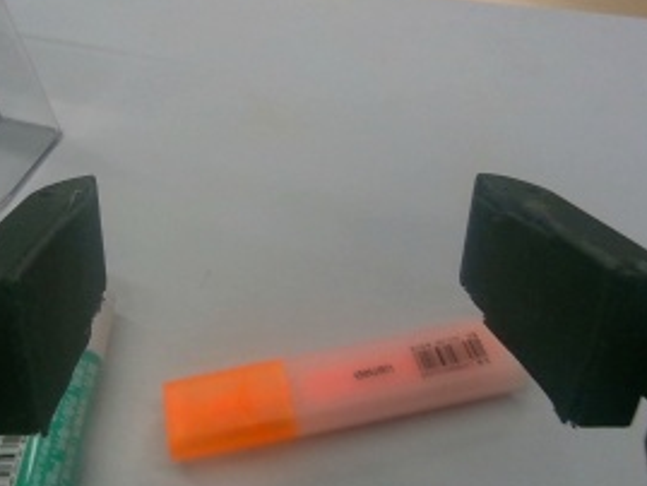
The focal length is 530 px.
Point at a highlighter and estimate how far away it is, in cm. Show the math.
Pixel: (263, 402)
Endpoints: (334, 350), (349, 423)
Size in the image = sqrt((349 - 334)**2 + (423 - 350)**2) = 75 px
Actual size ~ 2.2 cm
Depth = focal length * actual size / size in the image = 530 * 2.2 / 75 = 15.5 cm
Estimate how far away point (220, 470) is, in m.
0.164
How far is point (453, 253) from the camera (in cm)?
20.9
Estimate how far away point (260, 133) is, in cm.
26.1
